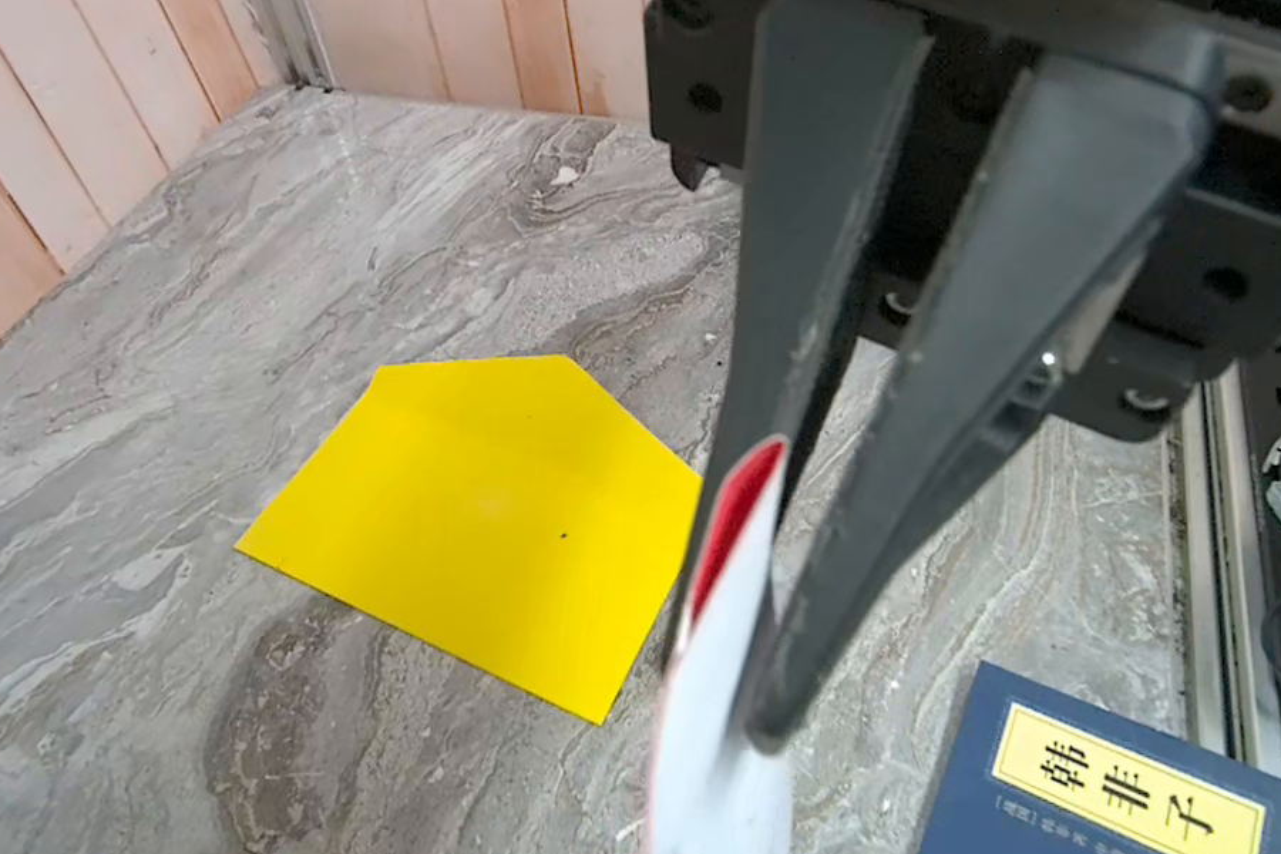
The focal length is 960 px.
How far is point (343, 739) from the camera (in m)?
0.42
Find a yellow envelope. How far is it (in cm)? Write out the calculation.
Pixel: (488, 508)
Endpoints: (419, 638), (558, 356)
Apparent size = sqrt((558 - 419)^2 + (638 - 356)^2) = 314 px
Actual size ≈ 17.2 cm
Depth = focal length * actual size / apparent size = 960 * 17.2 / 314 = 52.6 cm
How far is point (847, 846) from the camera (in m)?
0.37
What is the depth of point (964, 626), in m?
0.43
